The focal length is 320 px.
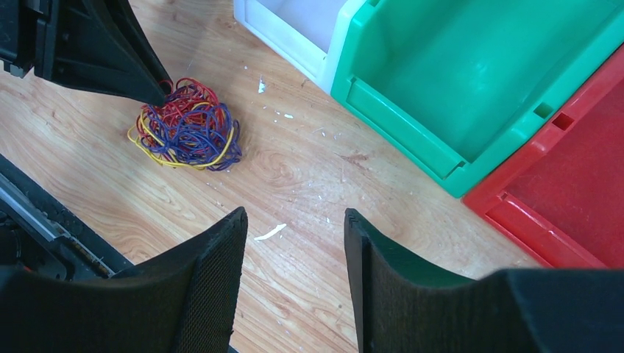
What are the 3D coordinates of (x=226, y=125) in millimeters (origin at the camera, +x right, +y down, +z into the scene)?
(-74, -44, 283)

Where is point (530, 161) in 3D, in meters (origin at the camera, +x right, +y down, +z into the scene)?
(0.113, -0.007, 0.161)

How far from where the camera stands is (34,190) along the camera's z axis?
16.01 inches

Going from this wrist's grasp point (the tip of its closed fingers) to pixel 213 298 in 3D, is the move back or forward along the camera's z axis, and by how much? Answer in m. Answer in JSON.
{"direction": "back", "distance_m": 0.058}

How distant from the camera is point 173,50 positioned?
1.126 feet

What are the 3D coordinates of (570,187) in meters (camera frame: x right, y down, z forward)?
(0.177, 0.009, 0.212)

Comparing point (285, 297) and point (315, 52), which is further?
point (285, 297)

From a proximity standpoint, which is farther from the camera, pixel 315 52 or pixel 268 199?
pixel 268 199

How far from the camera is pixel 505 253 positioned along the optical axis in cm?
22.5

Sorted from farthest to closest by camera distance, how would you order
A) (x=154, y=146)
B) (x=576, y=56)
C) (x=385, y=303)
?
(x=154, y=146) > (x=576, y=56) > (x=385, y=303)

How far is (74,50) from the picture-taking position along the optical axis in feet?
0.730

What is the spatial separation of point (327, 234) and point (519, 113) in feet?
0.532

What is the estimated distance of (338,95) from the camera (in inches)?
9.45

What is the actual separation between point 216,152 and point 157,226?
120 millimetres

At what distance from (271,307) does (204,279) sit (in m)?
0.214

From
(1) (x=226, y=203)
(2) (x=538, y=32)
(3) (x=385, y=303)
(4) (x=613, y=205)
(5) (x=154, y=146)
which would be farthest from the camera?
(1) (x=226, y=203)

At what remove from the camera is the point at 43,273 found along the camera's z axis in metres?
0.362

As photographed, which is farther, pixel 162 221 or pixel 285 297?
pixel 162 221

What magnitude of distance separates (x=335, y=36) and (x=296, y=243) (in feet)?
0.552

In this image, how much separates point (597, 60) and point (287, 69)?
21.9cm

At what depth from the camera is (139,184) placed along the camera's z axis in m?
0.342

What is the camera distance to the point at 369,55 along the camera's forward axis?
0.223 meters

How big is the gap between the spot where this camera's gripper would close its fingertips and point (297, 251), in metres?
0.135

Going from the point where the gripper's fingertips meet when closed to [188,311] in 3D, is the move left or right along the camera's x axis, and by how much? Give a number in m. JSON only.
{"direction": "left", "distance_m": 0.022}

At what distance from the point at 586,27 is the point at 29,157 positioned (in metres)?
0.594

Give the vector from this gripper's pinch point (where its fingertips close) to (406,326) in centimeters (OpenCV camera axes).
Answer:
(2.4, 0.8, -9.2)

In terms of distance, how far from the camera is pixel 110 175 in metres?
0.358
